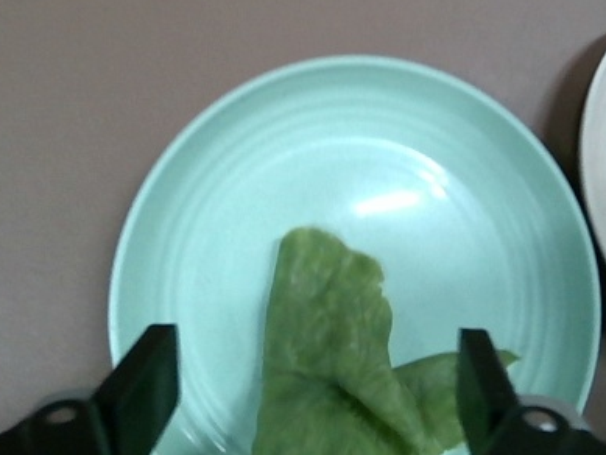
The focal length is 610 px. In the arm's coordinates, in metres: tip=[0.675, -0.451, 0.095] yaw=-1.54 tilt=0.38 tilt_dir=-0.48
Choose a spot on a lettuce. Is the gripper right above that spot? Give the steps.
Lettuce: at (320, 360)
Spot straight below the gripper: (292, 343)
Gap right in the picture ≈ 0.011 m
Gap up in the picture ≈ -0.006 m
Picture right, in the arm's axes = (cos(yaw), sin(yaw)) = (cos(-1.54), sin(-1.54)) = (0.031, -1.000)
Picture up, in the arm's axes = (-sin(yaw), cos(yaw)) = (1.000, 0.031)
Move = gap right · picture right + gap up · picture up = 0.011 · (0.031, -1.000) + (-0.006) · (1.000, 0.031) = (-0.006, -0.011) m
Target = tip + move = (0.675, -0.451) + (-0.006, -0.011) = (0.669, -0.462) m
Distance to move = √((-0.006)² + (-0.011)²) = 0.013 m
Lined up (within 0.02 m)? 0.013 < 0.02, so yes
